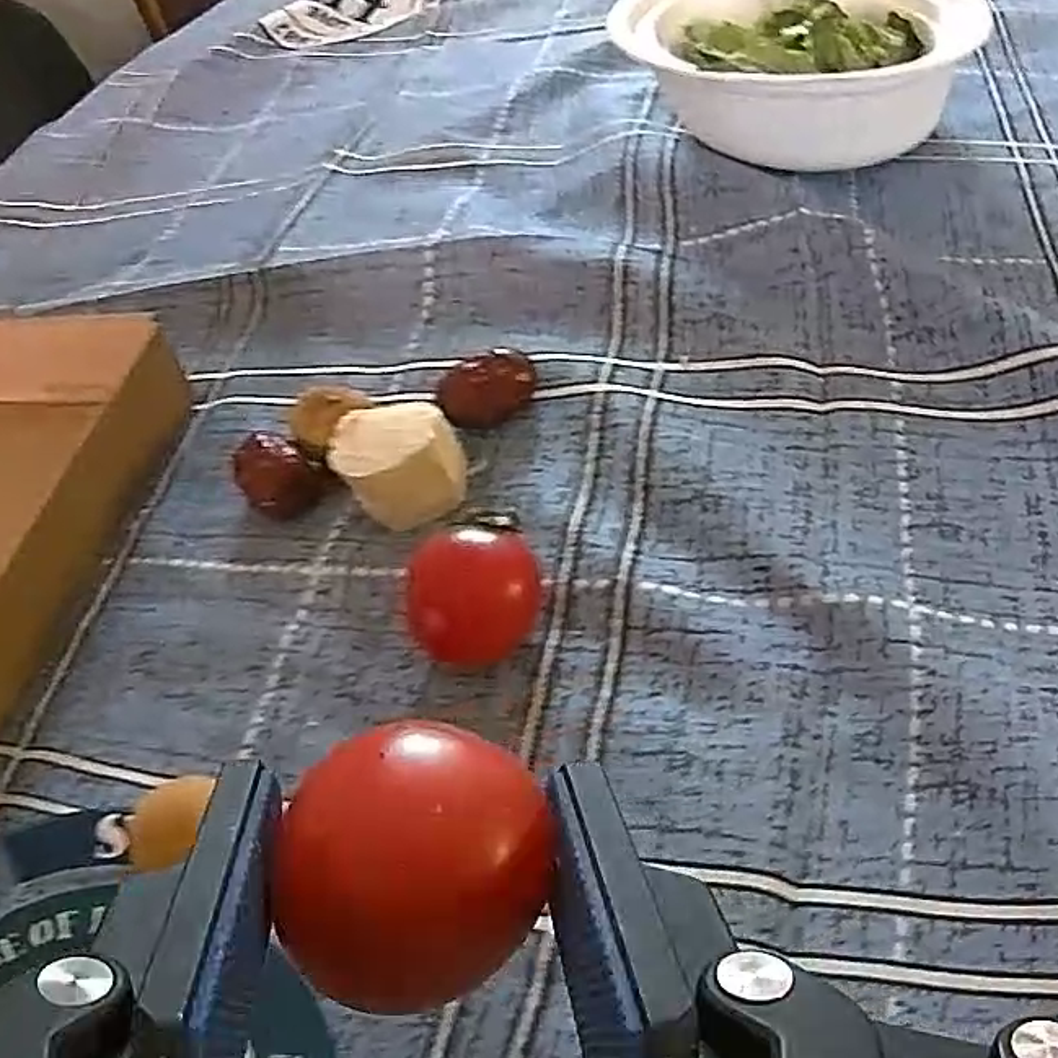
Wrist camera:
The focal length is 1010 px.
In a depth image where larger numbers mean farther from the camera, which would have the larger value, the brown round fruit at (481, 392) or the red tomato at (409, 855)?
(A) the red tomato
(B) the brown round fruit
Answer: (B)
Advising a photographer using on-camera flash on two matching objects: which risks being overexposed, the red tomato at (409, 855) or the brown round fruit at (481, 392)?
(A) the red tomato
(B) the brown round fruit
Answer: (A)
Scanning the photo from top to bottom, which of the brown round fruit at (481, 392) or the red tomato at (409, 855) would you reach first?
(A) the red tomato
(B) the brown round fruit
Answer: (B)
